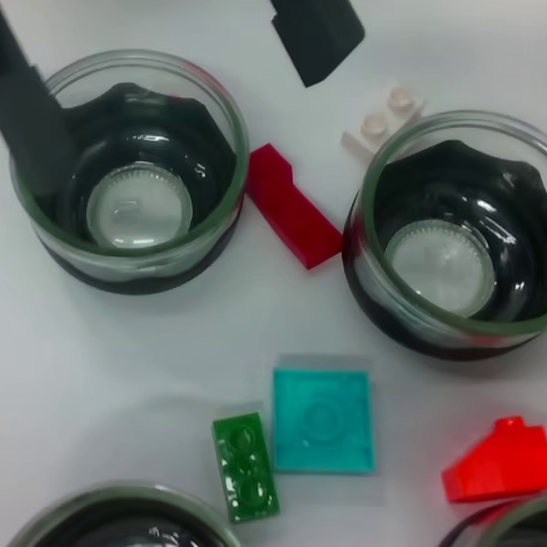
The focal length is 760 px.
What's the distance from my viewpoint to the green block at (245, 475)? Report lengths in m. approx. 0.251 meters
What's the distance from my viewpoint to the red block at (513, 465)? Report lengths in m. approx. 0.246 meters
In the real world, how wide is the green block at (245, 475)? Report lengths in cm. approx. 1.6 centimeters
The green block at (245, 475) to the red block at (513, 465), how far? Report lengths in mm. approx. 86 millimeters
